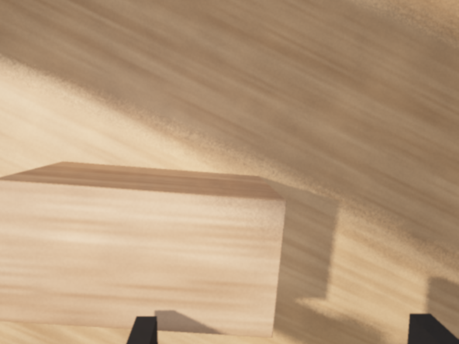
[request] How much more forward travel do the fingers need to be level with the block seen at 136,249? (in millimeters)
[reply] The approach-axis offset between the TCP and the block seen at 136,249 is 7 mm.
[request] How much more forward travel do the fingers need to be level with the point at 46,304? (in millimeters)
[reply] The approach-axis offset between the TCP and the point at 46,304 is 6 mm.
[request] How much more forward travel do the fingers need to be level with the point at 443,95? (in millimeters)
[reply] The approach-axis offset between the TCP and the point at 443,95 is 78 mm.
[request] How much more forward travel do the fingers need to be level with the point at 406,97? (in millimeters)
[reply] The approach-axis offset between the TCP and the point at 406,97 is 78 mm.
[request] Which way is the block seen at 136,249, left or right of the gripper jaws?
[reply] Aligning the TCP with the block seen at 136,249 requires a shift to the left.
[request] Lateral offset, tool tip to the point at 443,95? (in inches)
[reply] To line the gripper up with the point at 443,95, it needs to move 3.5 in right.
